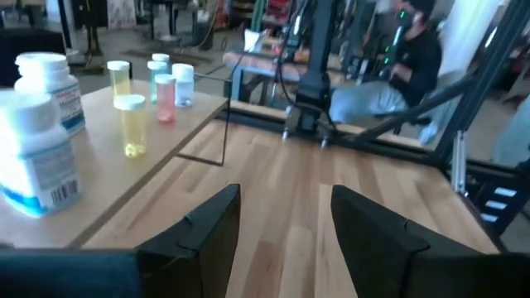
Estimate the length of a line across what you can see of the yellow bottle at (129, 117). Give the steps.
True span ≈ 6.6 cm
Edges: (129, 94), (131, 157)
Apparent span = √((131 − 129)² + (157 − 94)²) = 63 px
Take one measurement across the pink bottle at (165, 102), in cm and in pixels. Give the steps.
True span ≈ 6.4 cm
Edges: (165, 74), (165, 122)
Apparent span = 122 − 74 = 48 px
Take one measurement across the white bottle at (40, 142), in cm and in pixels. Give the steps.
True span ≈ 8.7 cm
Edges: (40, 93), (40, 216)
Apparent span = 216 − 93 = 123 px
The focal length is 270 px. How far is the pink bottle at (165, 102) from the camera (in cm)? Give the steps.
Distance from the camera = focal length × true span ÷ apparent span = 270 × 6.4 ÷ 48 = 36.0 cm
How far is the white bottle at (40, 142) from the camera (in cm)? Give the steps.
Distance from the camera = focal length × true span ÷ apparent span = 270 × 8.7 ÷ 123 = 19.1 cm
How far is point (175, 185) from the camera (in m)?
0.488
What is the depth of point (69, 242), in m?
0.182
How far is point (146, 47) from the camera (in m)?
4.608
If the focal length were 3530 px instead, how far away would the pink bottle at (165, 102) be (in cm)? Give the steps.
Distance from the camera = focal length × true span ÷ apparent span = 3530 × 6.4 ÷ 48 = 470.7 cm
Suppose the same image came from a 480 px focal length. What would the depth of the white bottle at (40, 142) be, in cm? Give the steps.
Distance from the camera = focal length × true span ÷ apparent span = 480 × 8.7 ÷ 123 = 34.0 cm
